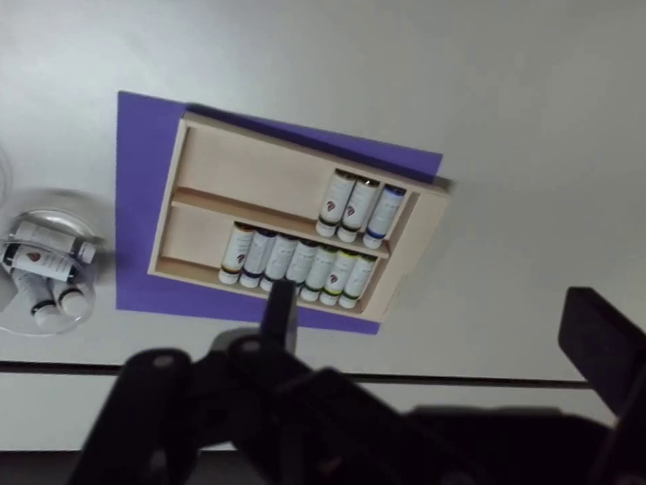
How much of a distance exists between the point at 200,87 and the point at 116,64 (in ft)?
0.242

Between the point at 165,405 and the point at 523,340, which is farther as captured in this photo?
the point at 523,340

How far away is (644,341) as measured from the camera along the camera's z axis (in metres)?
0.125

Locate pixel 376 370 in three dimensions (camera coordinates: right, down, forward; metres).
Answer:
(0.076, 0.183, 0.699)

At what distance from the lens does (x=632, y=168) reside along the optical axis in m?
0.569

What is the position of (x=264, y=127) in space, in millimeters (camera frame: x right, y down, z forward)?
(-57, -113, 491)

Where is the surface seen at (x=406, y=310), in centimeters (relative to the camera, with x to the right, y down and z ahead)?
(11.0, 8.9, 64.4)

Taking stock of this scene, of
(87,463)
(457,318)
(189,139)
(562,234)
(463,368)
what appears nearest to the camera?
(87,463)

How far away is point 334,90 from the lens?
18.90 inches

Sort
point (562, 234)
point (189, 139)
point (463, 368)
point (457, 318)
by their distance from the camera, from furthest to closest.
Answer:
point (463, 368)
point (457, 318)
point (562, 234)
point (189, 139)

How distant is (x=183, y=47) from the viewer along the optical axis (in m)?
0.444

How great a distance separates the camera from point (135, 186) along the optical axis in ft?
1.666

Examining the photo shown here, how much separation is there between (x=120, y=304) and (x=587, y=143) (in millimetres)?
562

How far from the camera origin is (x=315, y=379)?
0.313ft

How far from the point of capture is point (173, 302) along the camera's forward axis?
23.19 inches

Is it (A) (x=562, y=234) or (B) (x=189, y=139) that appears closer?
(B) (x=189, y=139)

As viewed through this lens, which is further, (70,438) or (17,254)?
(70,438)

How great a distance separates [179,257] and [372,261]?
216mm

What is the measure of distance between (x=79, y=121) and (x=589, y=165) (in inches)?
21.30

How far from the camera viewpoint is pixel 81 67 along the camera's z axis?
1.456ft

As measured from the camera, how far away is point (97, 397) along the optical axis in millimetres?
658

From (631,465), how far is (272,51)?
44.5 centimetres

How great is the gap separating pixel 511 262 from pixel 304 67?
1.169 ft
